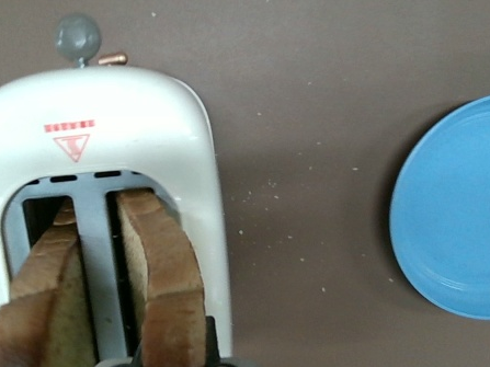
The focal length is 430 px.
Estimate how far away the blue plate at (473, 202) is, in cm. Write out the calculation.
True span ≈ 19.0 cm
Opposite edges: (472, 103), (472, 317)
Span in pixels = 317 − 103 = 214 px
Distance from the camera = focal length × true span / span in pixels = 430 × 19.0 / 214 = 38.2 cm
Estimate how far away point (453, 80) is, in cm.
36.2
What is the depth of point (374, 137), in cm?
37.0
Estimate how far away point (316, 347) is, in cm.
40.8
